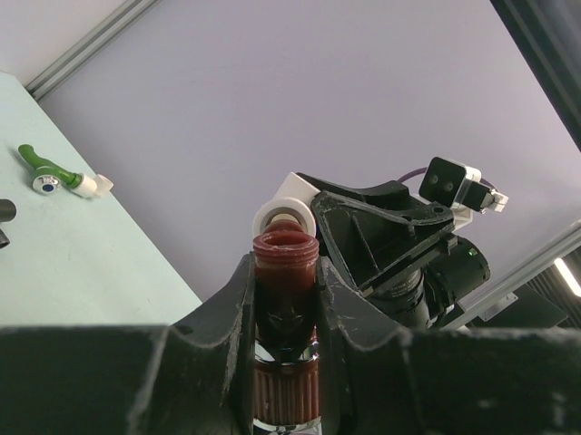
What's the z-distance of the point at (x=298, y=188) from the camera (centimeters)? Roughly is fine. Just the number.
25

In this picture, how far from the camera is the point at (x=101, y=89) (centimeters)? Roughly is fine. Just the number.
80

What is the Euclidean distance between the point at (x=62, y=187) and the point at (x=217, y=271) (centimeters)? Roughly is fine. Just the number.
38

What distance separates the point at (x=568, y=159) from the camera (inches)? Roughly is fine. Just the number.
33

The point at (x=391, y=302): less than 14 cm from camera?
Nope.

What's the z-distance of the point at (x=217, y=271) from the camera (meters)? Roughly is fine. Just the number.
0.86

